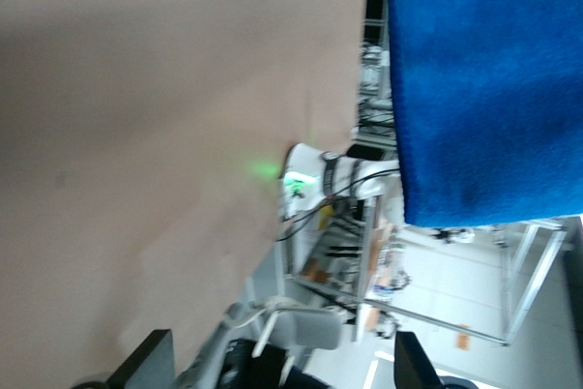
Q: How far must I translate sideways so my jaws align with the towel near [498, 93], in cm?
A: Roughly 10.7cm to the right for the towel near [498, 93].
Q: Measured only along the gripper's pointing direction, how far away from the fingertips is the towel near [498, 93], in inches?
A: About 1.4in, forward only.
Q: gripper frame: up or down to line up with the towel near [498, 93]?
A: For pointing at the towel near [498, 93], the required vertical shift in the tool frame is up.
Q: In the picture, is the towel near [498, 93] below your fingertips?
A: No.
